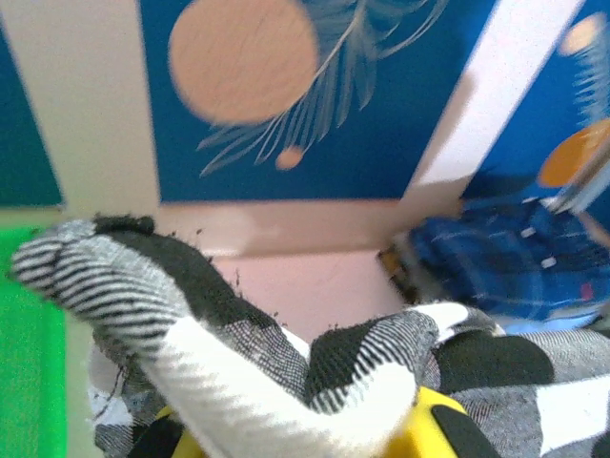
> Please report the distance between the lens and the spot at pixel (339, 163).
0.593 meters
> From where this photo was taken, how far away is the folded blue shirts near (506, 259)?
0.572 meters
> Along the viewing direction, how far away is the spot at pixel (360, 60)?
0.476 meters
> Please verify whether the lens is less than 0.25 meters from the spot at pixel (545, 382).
yes
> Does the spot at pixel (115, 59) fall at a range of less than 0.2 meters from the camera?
no
